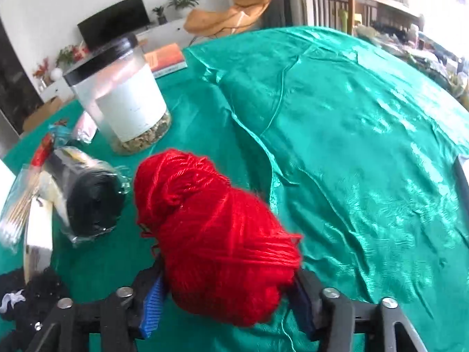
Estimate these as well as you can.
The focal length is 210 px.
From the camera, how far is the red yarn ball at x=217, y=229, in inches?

3.5

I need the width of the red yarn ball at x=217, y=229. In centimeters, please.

6.1

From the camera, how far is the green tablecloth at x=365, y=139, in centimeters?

16.9

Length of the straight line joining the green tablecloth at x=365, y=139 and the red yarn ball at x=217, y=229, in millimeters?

175

